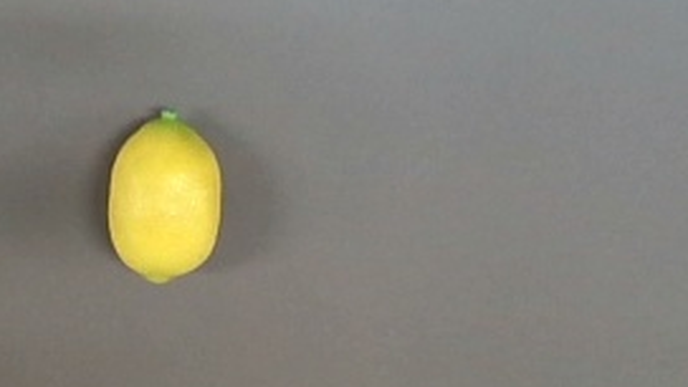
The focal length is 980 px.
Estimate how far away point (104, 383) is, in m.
0.591
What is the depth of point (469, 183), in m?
0.565
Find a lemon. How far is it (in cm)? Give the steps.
Position in the image: (168, 175)
Edges: (164, 112), (164, 282)
Span in the image = 282 - 112 = 170 px
Actual span ≈ 9.2 cm
Distance from the camera = focal length * actual span / span in the image = 980 * 9.2 / 170 = 53.0 cm
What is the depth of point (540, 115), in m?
0.557
